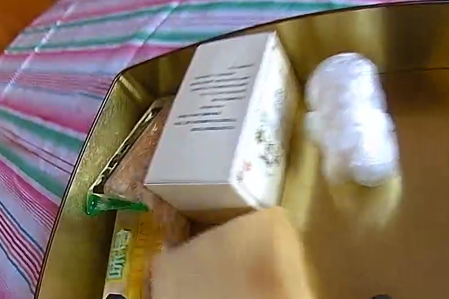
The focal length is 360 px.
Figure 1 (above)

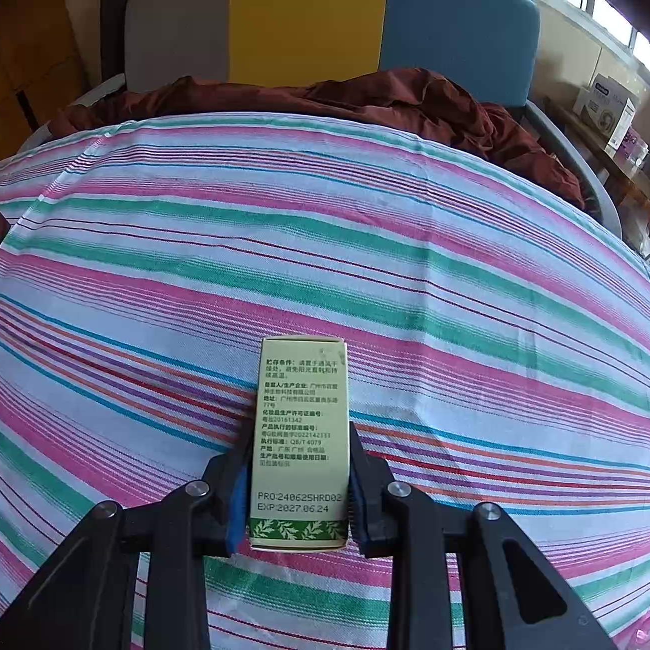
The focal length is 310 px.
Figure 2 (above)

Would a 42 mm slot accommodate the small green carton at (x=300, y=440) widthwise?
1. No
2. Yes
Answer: 2.
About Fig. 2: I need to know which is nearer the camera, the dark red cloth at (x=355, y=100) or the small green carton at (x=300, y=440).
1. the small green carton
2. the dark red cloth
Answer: 1.
